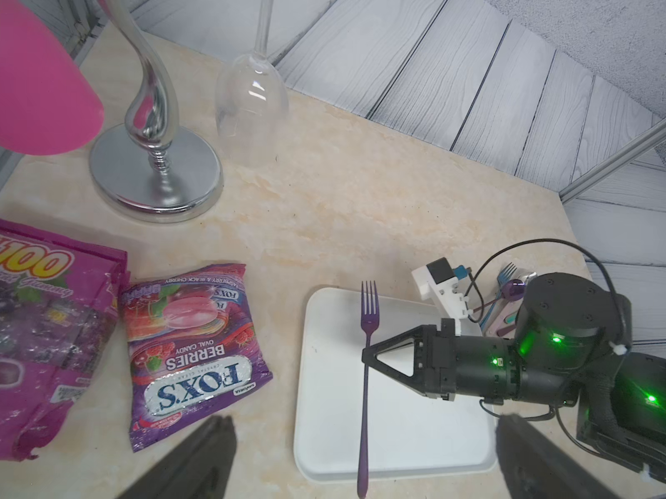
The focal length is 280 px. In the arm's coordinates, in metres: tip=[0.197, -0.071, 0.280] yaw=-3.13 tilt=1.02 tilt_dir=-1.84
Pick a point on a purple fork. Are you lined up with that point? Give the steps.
Purple fork: at (370, 305)
Spot straight below the gripper: (257, 422)
Error right in the picture ≈ 0.125 m
Error up in the picture ≈ 0.131 m
Picture right, in the arm's axes = (cos(yaw), sin(yaw)) = (cos(-3.13), sin(-3.13)) = (-1.000, -0.012)
Picture up, in the arm's axes = (-sin(yaw), cos(yaw)) = (0.012, -1.000)
Move = error right × picture right + error up × picture up = 0.125 × (-1.000, -0.012) + 0.131 × (0.012, -1.000) = (-0.123, -0.133) m
Target = tip + move = (0.197, -0.071) + (-0.123, -0.133) = (0.074, -0.204) m
Distance to move = √((-0.123)² + (-0.133)²) = 0.181 m
Lined up (within 0.02 m)? 0.181 ≥ 0.02, so no
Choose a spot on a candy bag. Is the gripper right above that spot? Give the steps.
Candy bag: at (198, 364)
Spot straight below the gripper: (257, 422)
Error right in the picture ≈ -0.070 m
Error up in the picture ≈ 0.049 m
Picture right, in the arm's axes = (cos(yaw), sin(yaw)) = (cos(-3.13), sin(-3.13)) = (-1.000, -0.012)
Picture up, in the arm's axes = (-sin(yaw), cos(yaw)) = (0.012, -1.000)
Move = error right × picture right + error up × picture up = -0.070 × (-1.000, -0.012) + 0.049 × (0.012, -1.000) = (0.071, -0.048) m
Target = tip + move = (0.197, -0.071) + (0.071, -0.048) = (0.268, -0.119) m
Distance to move = √(0.071² + (-0.048)²) = 0.086 m
Lined up (within 0.02 m)? 0.086 ≥ 0.02, so no
